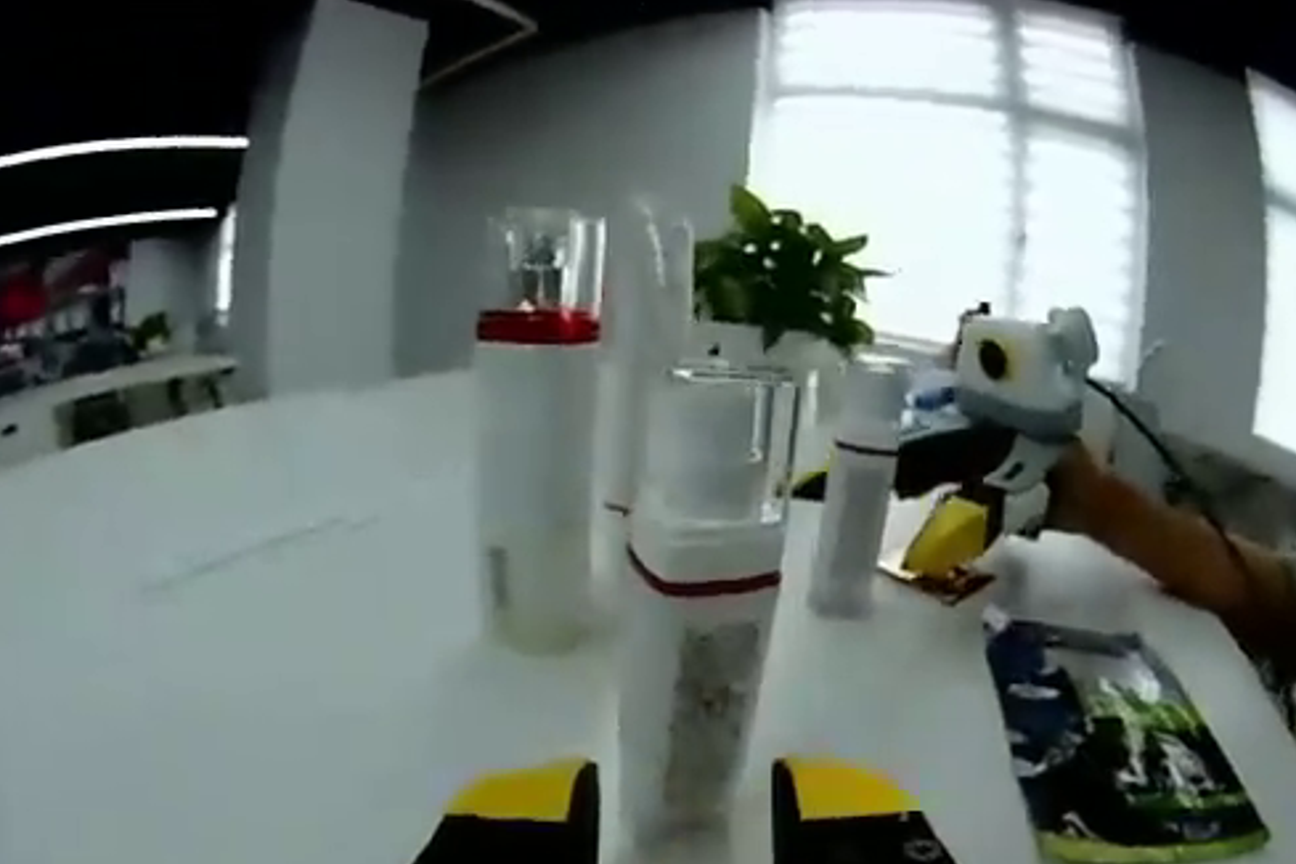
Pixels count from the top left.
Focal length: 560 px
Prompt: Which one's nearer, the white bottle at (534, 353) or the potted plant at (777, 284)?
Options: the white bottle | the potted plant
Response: the white bottle

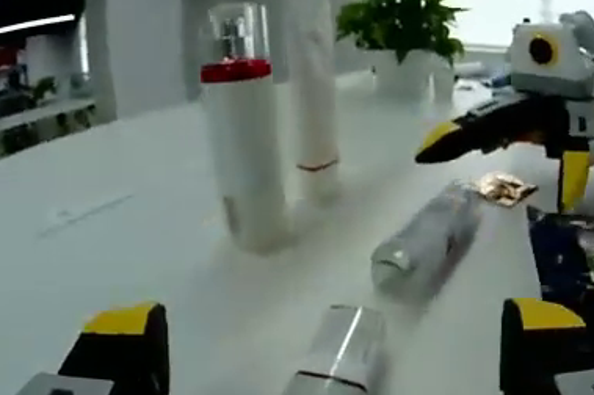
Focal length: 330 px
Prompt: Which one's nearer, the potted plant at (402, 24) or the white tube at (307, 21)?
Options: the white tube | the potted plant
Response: the white tube

